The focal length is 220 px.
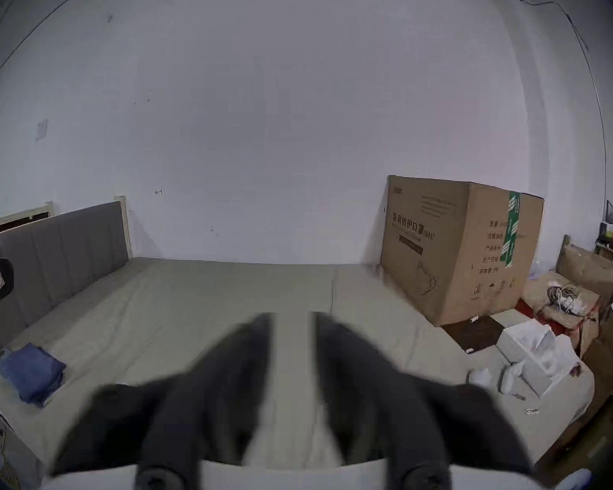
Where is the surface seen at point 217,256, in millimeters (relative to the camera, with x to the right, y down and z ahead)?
(-482, 69, 1140)

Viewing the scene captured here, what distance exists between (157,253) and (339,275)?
1031 mm

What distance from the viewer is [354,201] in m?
1.123

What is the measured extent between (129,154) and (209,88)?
59.6 centimetres

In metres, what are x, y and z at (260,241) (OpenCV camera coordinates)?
(-0.240, -0.019, 1.137)

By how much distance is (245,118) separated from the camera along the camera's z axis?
0.941 metres

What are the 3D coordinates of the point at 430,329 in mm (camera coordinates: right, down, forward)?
(425, 295, 655)

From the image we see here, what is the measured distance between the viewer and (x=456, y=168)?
43.41 inches

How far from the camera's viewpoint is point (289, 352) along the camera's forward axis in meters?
0.568

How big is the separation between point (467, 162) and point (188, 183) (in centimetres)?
164.5

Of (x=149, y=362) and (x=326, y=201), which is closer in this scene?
(x=149, y=362)

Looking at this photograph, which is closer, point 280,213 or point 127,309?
point 127,309

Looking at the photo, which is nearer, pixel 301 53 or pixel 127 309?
pixel 127 309

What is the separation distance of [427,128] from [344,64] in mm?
575

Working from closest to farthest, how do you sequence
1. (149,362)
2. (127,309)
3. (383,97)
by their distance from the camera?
(149,362), (127,309), (383,97)

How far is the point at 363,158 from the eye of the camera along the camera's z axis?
1057 millimetres

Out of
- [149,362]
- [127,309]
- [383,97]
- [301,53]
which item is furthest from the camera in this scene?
[383,97]

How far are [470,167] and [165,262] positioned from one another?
191.3 centimetres

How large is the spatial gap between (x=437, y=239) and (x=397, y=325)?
32.8cm

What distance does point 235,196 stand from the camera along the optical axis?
105.9 centimetres

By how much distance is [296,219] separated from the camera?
1.123 m

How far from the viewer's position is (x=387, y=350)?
0.575m

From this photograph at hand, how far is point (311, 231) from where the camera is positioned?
114.9cm
